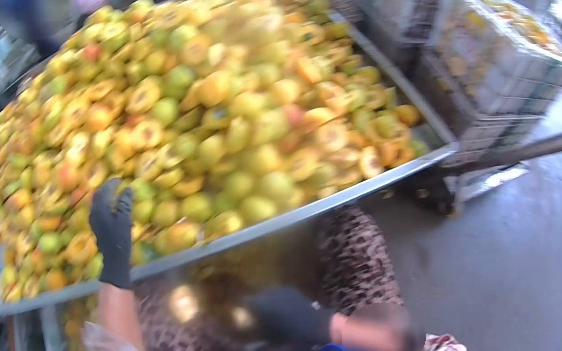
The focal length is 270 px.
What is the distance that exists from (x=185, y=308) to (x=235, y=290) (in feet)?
1.383

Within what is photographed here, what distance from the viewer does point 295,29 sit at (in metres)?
0.635

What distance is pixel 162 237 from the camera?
1.489 ft

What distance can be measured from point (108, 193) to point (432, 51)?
0.963 metres

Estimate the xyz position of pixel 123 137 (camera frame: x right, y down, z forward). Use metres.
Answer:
(-0.325, -0.081, 0.486)

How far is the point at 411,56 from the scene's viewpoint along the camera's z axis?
0.830 metres

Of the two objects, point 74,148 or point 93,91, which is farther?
point 93,91

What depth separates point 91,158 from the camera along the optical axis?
46.7 centimetres

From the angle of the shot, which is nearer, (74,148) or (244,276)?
(74,148)

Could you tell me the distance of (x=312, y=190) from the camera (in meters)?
0.486

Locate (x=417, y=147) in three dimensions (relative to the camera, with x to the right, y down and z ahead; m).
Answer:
(0.310, -0.064, 0.558)

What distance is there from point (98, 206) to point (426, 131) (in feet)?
2.821

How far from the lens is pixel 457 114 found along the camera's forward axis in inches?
28.57

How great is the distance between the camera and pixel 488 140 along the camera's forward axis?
75.4cm

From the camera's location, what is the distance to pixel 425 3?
64.3 centimetres

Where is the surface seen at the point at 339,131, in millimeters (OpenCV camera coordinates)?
(117, -89, 526)

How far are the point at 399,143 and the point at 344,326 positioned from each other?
1.281ft

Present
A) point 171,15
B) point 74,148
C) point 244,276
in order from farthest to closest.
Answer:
1. point 244,276
2. point 171,15
3. point 74,148

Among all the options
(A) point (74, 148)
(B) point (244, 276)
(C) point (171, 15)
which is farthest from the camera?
(B) point (244, 276)

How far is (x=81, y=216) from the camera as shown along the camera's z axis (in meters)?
0.444

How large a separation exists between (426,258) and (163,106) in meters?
0.967

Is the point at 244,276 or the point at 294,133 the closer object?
the point at 294,133

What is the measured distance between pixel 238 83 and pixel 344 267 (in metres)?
0.404
